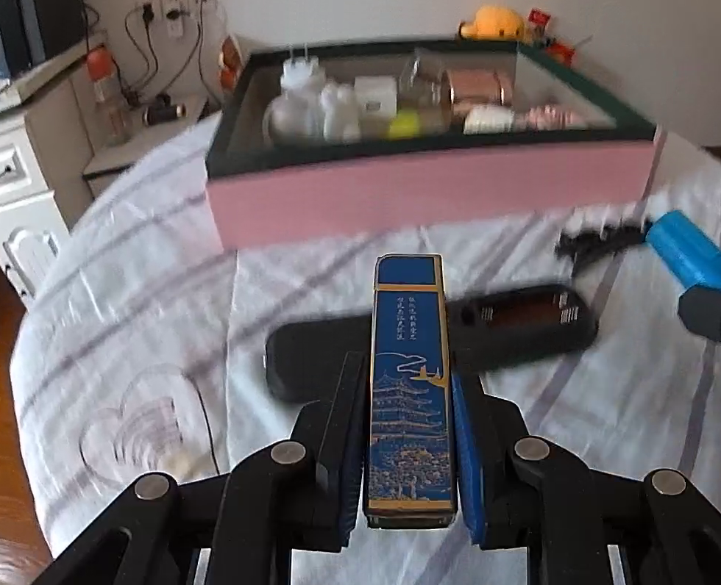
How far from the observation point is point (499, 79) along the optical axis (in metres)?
0.315

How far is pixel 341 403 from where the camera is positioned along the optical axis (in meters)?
0.095

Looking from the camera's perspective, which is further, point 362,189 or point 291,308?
point 362,189

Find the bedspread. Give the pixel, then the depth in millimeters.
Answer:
(135,280), 232 millimeters

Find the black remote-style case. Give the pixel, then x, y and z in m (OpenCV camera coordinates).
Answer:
(525, 320), at (0.071, 0.013, 0.189)

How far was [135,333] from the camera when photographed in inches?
8.04

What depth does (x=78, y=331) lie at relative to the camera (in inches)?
8.13

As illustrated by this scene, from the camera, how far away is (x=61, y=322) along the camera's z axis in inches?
8.35

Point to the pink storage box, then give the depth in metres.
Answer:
[430, 199], 0.244 metres

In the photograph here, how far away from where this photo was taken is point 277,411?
174 millimetres

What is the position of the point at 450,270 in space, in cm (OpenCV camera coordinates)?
(4.6, -1.1, 22.7)

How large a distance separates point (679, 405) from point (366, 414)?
0.475 ft

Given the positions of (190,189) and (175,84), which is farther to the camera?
(175,84)

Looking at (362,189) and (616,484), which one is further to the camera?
(362,189)

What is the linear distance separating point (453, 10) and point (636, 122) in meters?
1.175

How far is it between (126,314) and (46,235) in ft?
3.073

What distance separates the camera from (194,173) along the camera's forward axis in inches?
12.48

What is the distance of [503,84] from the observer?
0.313 meters

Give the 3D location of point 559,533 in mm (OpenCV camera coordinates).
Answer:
(28, 37, 56)

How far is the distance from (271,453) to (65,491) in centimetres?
13.7
